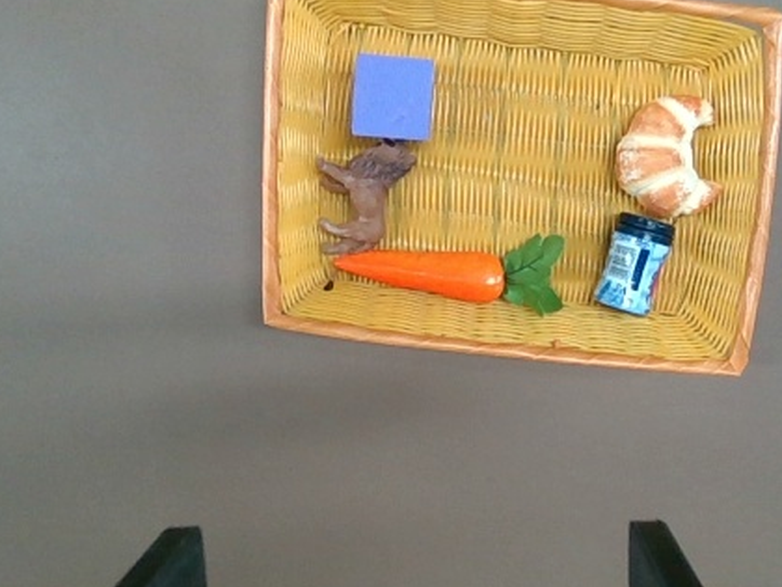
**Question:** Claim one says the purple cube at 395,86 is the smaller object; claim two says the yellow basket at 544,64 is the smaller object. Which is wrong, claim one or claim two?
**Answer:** claim two

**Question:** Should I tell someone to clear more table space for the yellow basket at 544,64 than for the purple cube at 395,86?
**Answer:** yes

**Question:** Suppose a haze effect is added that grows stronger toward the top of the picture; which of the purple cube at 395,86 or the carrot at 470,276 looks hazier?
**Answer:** the purple cube

